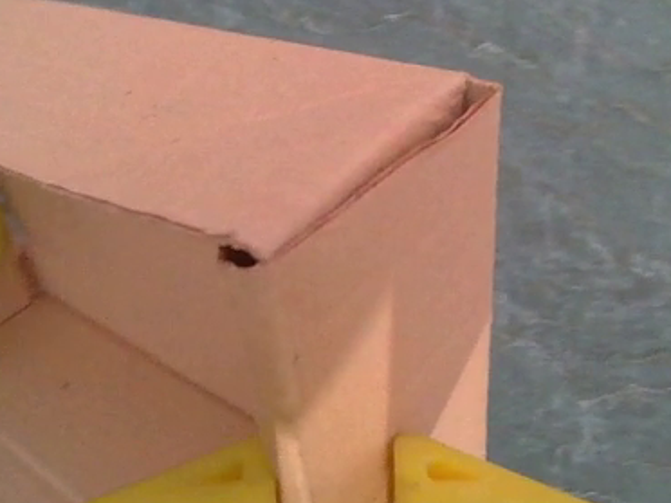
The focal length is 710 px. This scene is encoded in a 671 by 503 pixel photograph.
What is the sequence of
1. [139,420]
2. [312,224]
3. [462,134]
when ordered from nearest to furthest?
[312,224]
[462,134]
[139,420]

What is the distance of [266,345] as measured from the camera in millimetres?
69

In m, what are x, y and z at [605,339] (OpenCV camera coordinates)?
(0.127, 0.041, 0.333)

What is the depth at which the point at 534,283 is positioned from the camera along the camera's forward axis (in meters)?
0.33

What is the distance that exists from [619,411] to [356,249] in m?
0.29

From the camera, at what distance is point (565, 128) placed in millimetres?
360

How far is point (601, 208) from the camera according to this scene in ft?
1.16

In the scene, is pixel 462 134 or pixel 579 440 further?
pixel 579 440

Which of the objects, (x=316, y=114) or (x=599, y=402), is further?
(x=599, y=402)

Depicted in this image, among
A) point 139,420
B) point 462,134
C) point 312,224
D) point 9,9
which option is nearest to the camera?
point 312,224

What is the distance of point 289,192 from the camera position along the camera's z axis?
0.238 ft

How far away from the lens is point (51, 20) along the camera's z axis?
12.1 cm

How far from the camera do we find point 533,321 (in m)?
0.32

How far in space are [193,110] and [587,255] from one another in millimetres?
291

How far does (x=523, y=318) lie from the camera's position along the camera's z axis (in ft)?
1.06

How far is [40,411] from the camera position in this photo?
7.41 inches

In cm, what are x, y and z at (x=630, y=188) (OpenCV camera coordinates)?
(15.3, -3.3, 36.2)

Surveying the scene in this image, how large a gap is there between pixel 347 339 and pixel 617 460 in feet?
0.93

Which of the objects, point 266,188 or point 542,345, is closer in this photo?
point 266,188

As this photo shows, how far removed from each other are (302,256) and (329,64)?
39 mm

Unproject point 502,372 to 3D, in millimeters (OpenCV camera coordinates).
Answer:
(73, 53, 313)

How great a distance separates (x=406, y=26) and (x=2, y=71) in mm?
272

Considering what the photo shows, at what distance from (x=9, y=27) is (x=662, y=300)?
1.058 feet
